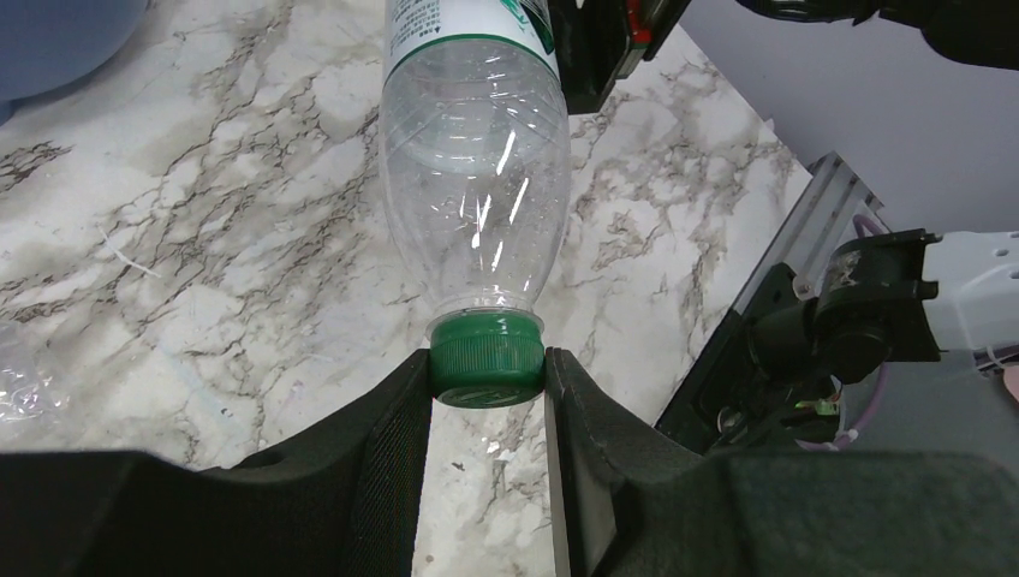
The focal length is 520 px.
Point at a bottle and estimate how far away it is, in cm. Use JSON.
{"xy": [472, 113], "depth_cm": 14.3}
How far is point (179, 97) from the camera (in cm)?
32.1
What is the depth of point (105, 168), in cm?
29.1
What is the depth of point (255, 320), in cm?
29.8
